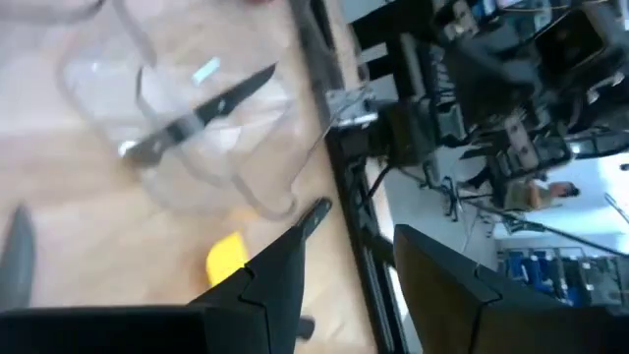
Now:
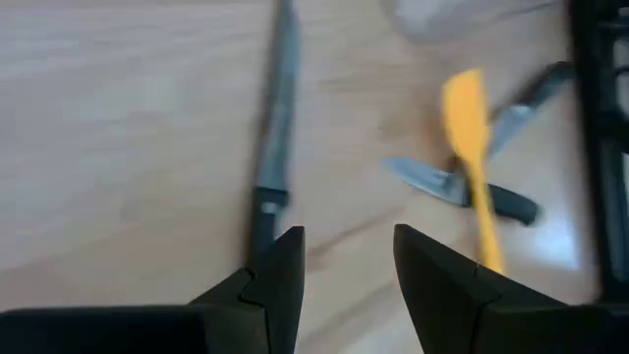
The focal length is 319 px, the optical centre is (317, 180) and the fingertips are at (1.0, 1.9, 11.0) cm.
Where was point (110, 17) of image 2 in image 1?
out of view
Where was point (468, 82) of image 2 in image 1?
[231, 242]
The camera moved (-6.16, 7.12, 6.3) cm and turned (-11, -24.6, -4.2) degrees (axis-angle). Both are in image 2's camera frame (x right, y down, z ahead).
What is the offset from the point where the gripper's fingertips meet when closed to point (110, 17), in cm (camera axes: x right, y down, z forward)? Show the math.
In image 1: out of view, so can't triangulate
Estimated depth ≈ 13.6 cm
Right of the camera ≈ -8.9 cm
Down from the camera ≈ -7.1 cm
From the fingertips = (right, down, depth) − fingertips = (-8.9, -7.1, 13.6) − (1.0, 1.9, 11.0) = (-9.9, -9.0, 2.6) cm
Would closing now pinch that exact spot? no
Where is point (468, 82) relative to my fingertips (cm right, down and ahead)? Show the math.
In image 1: (231, 242)
Lens distortion: small
Without the rotation = (231, 242) rotated by (11, 24.6, 4.2) degrees = (369, 177)
Parallax in x = 369 − 468 = -99 px
Pixels from centre = 369 − 317 = 52 px
Depth = (focal length × move right − pixels from centre × move ahead) ÷ parallax = (319 × (-6.16) − 52 × 6.3) ÷ (-99) = (-1965.04 − 327.6) ÷ (-99) = -2292.64 ÷ (-99) = 23.2 cm
Right of the camera = (x − centre x) × depth ÷ focal length = (468 − 317) × 23.2 ÷ 319 = 11.0 cm
Down from the camera = (y − centre y) × depth ÷ focal length = (82 − 180) × 23.2 ÷ 319 = -7.1 cm
From the fingertips = (right, down, depth) − fingertips = (11.0, -7.1, 23.2) − (1.0, 1.9, 11.0) = (10.0, -9.0, 12.2) cm
Would closing now pinch that exact spot? no
